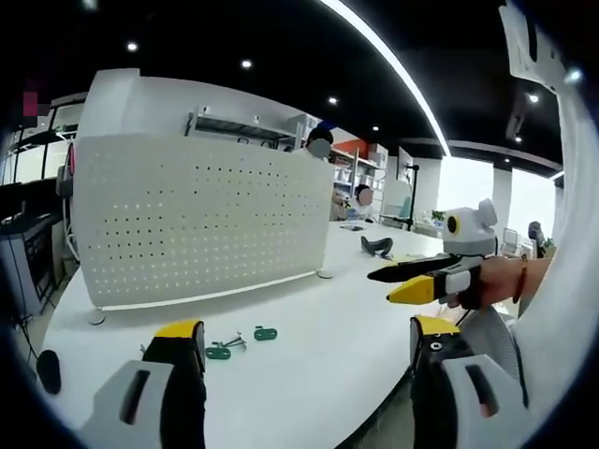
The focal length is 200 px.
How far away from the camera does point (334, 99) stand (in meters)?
3.265

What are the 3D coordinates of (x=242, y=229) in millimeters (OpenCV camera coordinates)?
(-148, 1, 463)

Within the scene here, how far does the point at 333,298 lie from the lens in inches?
20.20

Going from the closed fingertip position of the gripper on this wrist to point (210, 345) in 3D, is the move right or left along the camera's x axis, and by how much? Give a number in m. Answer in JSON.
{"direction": "left", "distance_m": 0.167}

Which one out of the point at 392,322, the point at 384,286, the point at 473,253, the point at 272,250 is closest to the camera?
the point at 473,253

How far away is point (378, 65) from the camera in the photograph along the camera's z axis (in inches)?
78.14

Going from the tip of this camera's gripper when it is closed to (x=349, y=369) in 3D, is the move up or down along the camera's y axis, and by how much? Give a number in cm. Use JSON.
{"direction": "down", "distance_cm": 18.9}

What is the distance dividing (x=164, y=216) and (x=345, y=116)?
4.655 metres

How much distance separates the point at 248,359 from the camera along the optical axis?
27.2 cm

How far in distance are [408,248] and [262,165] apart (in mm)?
1074

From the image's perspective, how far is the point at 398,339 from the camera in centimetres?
34.6

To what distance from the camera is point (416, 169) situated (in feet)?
6.310

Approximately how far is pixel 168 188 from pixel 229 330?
310 millimetres

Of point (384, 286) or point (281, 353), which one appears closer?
point (281, 353)

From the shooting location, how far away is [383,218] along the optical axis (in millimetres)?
2311

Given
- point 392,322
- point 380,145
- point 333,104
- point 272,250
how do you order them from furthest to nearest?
1. point 380,145
2. point 333,104
3. point 272,250
4. point 392,322

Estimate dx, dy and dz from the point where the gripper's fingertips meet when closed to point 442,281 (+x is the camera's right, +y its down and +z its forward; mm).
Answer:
(151, 5, 46)

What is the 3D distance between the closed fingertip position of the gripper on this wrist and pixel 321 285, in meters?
0.481

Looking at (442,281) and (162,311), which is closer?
(442,281)

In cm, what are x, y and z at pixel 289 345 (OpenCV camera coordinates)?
(-2.7, 21.8, 32.4)

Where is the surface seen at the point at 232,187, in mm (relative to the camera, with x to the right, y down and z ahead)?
(-162, -94, 421)

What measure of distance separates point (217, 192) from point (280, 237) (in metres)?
0.216

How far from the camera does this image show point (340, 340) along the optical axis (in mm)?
346

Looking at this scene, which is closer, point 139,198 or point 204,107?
point 139,198

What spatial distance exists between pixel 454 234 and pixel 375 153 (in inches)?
204.77

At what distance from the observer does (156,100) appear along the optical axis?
1.653m

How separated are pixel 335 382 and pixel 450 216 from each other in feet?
0.985
